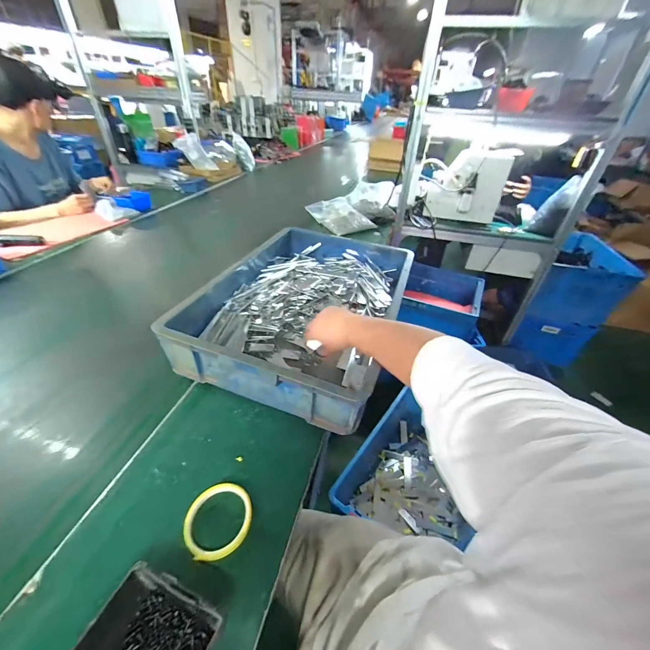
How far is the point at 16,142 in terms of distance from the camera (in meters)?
1.299

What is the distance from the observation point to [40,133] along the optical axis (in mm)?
1319

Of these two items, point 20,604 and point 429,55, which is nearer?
point 20,604

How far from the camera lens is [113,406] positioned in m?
0.637

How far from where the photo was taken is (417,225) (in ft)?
4.736

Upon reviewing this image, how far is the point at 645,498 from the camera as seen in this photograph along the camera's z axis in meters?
0.161

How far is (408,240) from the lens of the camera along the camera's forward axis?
2.021 m

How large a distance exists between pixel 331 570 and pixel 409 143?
1.501 meters

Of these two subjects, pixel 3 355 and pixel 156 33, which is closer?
pixel 3 355

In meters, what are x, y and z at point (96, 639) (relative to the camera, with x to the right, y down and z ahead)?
(-0.263, 0.361, 0.345)

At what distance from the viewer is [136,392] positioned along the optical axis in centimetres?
67.8

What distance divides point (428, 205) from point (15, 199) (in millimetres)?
1862

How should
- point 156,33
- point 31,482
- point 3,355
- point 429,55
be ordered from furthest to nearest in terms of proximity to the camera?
1. point 156,33
2. point 429,55
3. point 3,355
4. point 31,482

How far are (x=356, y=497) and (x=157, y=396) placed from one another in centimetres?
84.9

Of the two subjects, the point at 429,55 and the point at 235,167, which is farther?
the point at 235,167

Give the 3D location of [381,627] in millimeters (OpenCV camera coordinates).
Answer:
(67, 356, 353)

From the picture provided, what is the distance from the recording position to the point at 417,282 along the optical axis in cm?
167.0

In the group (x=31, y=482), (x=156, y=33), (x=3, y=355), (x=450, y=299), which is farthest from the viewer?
(x=156, y=33)

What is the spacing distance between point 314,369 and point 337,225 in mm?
867

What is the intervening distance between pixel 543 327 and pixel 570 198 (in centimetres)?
69.9

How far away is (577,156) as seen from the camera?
1305 mm

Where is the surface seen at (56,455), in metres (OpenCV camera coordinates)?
(-0.468, 0.228, 0.522)

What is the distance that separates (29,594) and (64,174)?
1.748 metres
